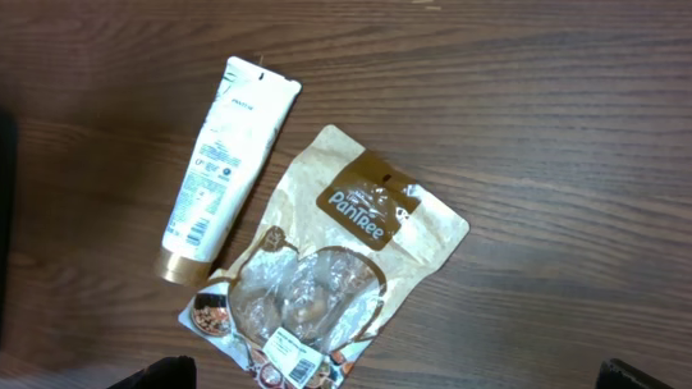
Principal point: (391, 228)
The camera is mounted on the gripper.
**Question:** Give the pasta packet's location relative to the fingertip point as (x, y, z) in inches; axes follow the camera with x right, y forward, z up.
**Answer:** [-1.1, 9.9, 1.2]

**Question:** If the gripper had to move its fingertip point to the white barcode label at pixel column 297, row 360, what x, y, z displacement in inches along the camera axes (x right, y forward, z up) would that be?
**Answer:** [-3.3, 10.6, -3.2]

